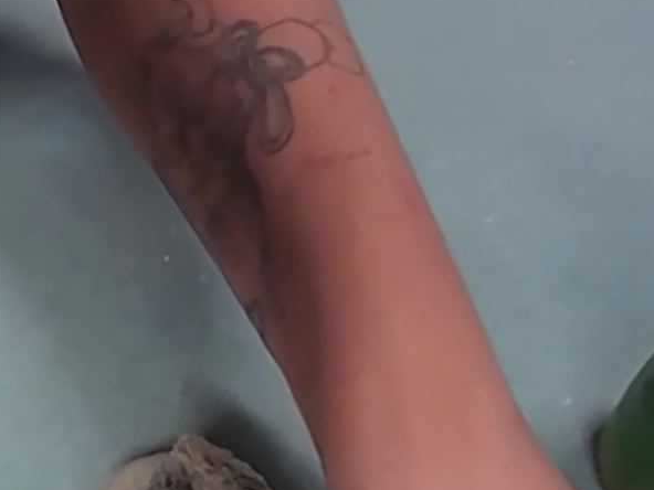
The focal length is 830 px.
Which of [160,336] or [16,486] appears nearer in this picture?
[16,486]

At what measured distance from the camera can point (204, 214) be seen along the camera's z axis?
23.5 centimetres

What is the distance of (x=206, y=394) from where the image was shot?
0.300m

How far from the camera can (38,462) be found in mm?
285

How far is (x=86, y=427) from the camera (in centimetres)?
29.4

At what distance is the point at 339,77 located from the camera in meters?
0.222

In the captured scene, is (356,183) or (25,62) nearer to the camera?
(356,183)

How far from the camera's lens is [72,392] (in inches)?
11.94

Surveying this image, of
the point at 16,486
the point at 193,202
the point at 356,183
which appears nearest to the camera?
the point at 356,183

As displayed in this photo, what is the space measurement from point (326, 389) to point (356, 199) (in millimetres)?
45

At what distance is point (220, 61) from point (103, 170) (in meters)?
0.165

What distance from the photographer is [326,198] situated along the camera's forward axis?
0.648 feet

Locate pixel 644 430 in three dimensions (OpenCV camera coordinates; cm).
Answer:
(9.0, 5.3, 24.7)

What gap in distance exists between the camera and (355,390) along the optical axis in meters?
0.174

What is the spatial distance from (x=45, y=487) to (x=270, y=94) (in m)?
0.158

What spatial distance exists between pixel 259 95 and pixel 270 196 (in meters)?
0.030

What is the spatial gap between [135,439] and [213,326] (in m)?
0.052

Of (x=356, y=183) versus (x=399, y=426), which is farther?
(x=356, y=183)

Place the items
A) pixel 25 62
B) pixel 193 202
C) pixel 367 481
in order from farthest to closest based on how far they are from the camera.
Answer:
1. pixel 25 62
2. pixel 193 202
3. pixel 367 481

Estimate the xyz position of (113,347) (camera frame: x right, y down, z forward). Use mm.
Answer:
(-82, 39, 315)

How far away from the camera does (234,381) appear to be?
11.93 inches

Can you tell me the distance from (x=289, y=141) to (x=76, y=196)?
186 mm

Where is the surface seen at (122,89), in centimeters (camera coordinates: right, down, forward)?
(-6.6, -5.0, 26.1)
